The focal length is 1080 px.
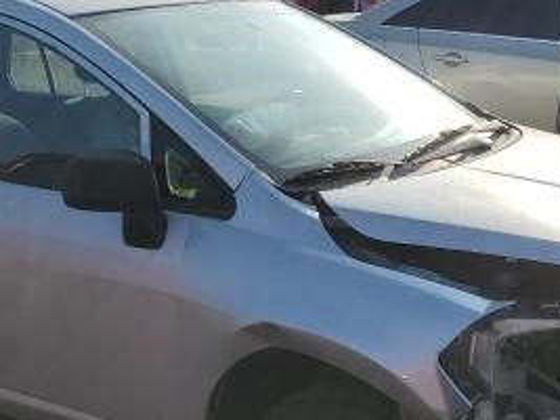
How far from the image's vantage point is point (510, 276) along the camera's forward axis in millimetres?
2812

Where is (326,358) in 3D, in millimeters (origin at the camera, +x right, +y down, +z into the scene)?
(115, 374, 2720)

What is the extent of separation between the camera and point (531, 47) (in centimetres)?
758

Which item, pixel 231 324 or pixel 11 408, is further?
pixel 11 408

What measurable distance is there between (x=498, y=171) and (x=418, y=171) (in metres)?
0.25

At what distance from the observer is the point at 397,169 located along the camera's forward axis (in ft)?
10.7

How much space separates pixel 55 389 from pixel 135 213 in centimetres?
70

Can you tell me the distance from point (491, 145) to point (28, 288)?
1.60 m

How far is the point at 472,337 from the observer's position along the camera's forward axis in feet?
8.71

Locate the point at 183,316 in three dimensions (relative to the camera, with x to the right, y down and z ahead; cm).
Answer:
(-27, 29, 296)

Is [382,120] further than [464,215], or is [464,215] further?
[382,120]

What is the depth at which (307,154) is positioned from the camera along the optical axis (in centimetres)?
325

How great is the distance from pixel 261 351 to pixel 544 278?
2.47ft

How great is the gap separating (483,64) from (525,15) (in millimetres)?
421

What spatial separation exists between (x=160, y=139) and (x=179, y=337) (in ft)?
1.88

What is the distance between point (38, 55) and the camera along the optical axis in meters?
3.44

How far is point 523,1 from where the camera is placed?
7730mm

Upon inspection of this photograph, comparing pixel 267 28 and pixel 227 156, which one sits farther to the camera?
pixel 267 28

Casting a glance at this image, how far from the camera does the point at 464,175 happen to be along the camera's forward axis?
10.7 ft

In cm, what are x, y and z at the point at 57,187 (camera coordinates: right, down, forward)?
(-68, -7, 325)

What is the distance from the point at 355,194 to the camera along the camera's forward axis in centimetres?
299
